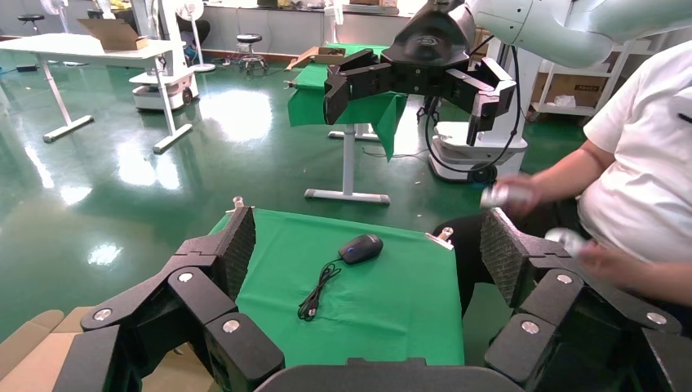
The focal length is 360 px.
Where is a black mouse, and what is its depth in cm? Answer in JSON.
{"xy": [361, 247], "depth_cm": 80.3}
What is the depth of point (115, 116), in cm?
365.3
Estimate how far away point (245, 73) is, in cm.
514.1
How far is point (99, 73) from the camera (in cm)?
481.5
